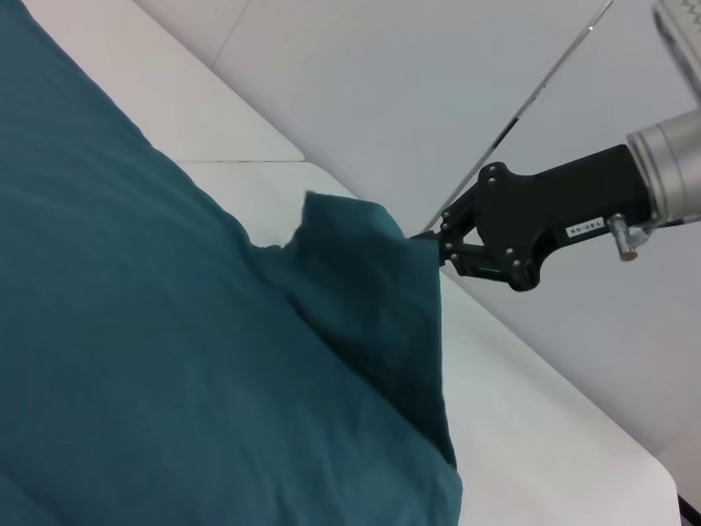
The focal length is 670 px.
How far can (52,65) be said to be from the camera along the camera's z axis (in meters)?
0.582

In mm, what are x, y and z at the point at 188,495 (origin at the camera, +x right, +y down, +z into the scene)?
(-70, 104, 306)

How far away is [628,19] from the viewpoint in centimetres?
66.4

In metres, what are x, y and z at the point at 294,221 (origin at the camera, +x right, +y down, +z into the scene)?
(-0.047, -0.043, 0.643)

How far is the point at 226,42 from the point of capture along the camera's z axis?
2.831 ft

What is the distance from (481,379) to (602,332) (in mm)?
192

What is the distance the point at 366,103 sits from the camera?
31.25 inches

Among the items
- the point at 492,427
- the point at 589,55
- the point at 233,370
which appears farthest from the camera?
the point at 589,55

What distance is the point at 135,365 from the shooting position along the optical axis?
348 mm

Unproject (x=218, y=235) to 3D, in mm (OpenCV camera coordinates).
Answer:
(-95, -24, 507)

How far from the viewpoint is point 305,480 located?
358 millimetres

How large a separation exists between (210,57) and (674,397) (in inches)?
26.94

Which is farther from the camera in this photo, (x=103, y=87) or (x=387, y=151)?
(x=387, y=151)

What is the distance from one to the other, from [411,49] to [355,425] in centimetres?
48.8

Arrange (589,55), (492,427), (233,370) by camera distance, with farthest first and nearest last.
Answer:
(589,55) → (492,427) → (233,370)

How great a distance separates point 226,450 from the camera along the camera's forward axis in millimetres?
339

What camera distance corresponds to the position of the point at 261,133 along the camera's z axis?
0.797 m

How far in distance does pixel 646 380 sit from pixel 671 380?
24 millimetres

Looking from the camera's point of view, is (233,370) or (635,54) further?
(635,54)

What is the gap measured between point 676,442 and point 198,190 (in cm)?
55.9

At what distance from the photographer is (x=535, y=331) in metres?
0.755

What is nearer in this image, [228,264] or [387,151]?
[228,264]

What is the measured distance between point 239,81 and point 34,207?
1.652 feet
